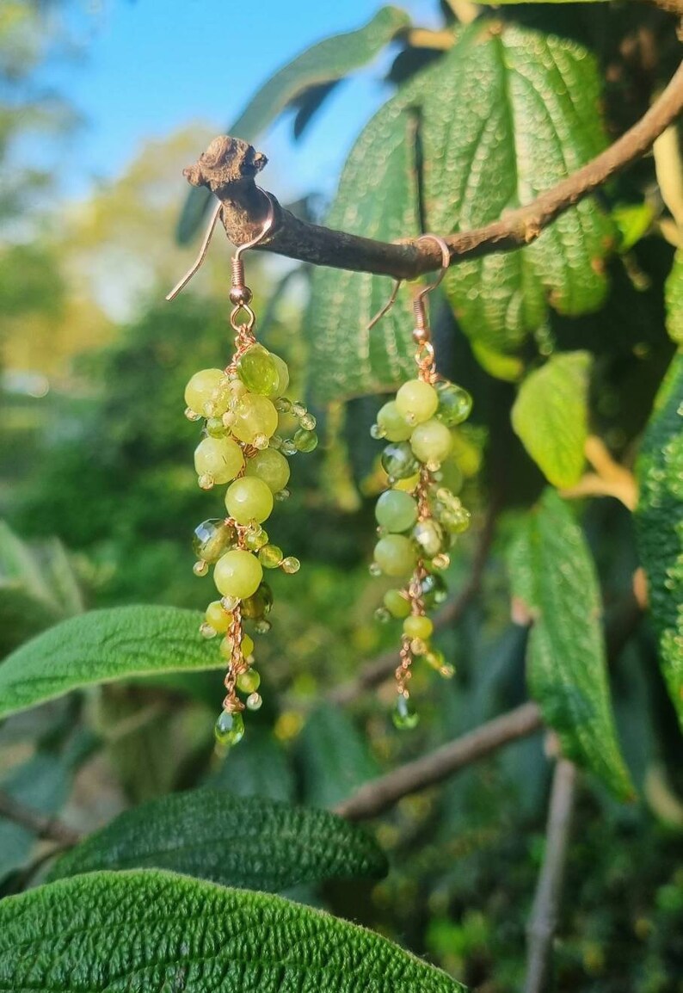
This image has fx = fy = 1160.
Q: Which of the two, the large textured leaf at (469,186) or the copper ear wire at (236,255), is further from the camera? Format: JSON
A: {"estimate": "large textured leaf"}
Q: At what distance from the camera does the thin twig at (440,762) appear in mm? Format: JSON
A: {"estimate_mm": 242}
Q: Would you say the green beaded earring at (249,484) is behind pixel (474,74), depth-wise, from the camera's view? Format: JSON
A: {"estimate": false}
Q: How far is it from the green beaded earring at (249,484) over to the thin twig at (440,762) in mm? Format: JSON
A: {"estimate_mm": 118}
Q: Can you tell how far pixel (369,342) is from the camera in mm? Format: JSON
A: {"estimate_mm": 210}
Q: Please give distance of the copper ear wire at (236,255) from the large textured leaf at (469,186). In mm, please. Format: JSON
A: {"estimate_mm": 73}
Q: What's the distance from my viewpoint to pixel (476,65) in mm? Format: JSON
A: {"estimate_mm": 199}
Q: How far does the camera sit from pixel (446,172) in mm? Format: JSON
A: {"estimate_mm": 199}
